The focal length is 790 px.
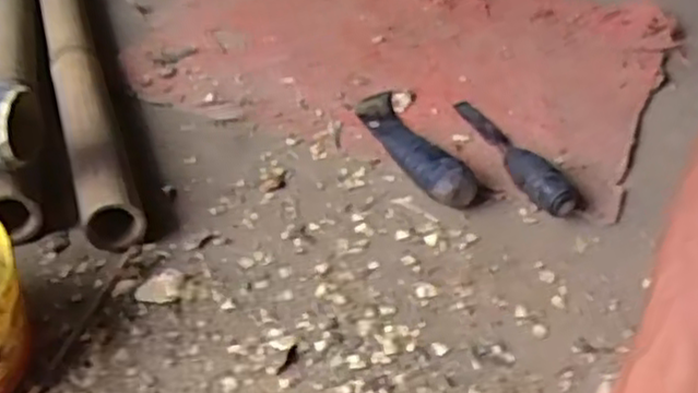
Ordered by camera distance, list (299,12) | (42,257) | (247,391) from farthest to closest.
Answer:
1. (299,12)
2. (42,257)
3. (247,391)

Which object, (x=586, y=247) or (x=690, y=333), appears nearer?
(x=690, y=333)

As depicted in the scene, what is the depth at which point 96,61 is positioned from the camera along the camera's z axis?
851 mm

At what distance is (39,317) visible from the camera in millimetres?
622

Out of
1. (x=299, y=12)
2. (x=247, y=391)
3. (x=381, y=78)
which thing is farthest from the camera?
(x=299, y=12)

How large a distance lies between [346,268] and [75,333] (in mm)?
222

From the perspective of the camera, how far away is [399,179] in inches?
29.81

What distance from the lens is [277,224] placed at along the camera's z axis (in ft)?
2.355

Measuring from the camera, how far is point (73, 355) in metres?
0.604

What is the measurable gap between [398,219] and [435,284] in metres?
0.081

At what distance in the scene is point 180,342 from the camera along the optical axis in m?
0.616

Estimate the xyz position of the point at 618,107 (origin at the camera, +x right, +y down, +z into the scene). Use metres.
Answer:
(0.287, -0.095, 0.844)

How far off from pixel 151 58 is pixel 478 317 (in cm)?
49.7

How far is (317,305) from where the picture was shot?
647mm

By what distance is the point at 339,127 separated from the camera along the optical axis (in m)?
0.808

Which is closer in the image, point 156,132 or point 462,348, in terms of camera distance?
point 462,348

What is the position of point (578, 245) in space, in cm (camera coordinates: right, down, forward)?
(20.1, 4.2, 70.5)

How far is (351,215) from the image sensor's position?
2.378ft

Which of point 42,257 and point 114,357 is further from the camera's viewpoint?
point 42,257

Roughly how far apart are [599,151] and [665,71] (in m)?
0.185

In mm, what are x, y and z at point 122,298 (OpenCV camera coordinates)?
(-182, 81, 641)

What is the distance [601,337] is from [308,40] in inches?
19.34

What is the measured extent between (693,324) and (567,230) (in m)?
0.361
